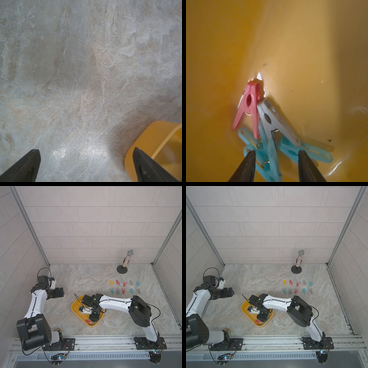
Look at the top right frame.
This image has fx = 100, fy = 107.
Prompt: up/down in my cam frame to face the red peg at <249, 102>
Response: Up.

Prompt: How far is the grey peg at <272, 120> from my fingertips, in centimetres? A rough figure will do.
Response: 3 cm.

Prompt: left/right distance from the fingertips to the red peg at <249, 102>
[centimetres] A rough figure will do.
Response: Left: 3 cm.

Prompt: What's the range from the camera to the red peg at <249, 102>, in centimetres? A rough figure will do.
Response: 10 cm.

